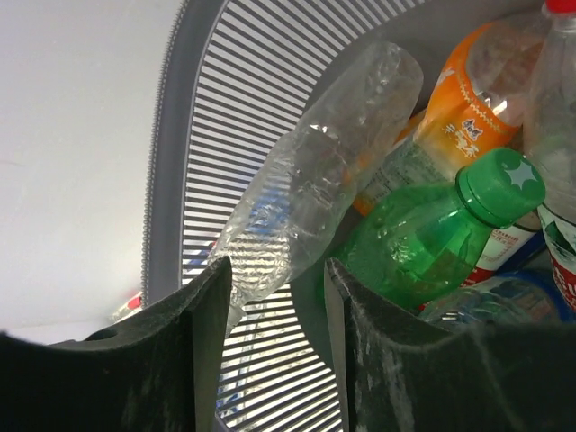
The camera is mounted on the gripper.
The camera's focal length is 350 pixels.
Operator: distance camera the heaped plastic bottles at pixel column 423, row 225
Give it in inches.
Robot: 7 inches
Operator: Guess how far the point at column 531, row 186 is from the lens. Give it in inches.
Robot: 6 inches
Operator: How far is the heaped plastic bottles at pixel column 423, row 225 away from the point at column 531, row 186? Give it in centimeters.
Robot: 5 centimeters
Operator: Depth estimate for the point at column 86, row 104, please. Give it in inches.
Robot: 12 inches
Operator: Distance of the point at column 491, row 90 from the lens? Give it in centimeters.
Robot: 17 centimeters
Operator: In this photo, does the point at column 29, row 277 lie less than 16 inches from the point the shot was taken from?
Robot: no
